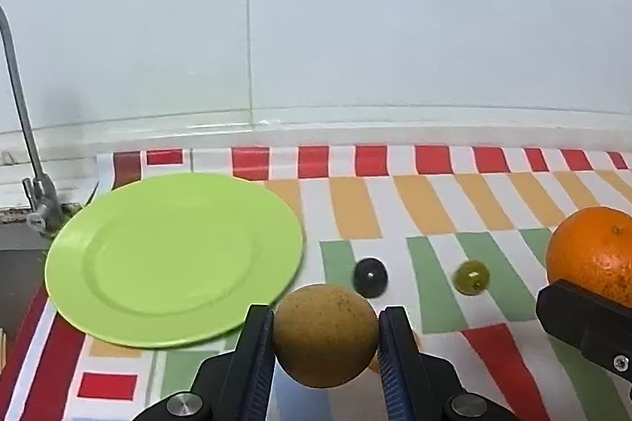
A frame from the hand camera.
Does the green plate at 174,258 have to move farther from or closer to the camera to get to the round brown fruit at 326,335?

closer

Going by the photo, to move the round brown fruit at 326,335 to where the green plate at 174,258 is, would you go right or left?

left

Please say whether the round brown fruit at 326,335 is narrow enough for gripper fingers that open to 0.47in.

No

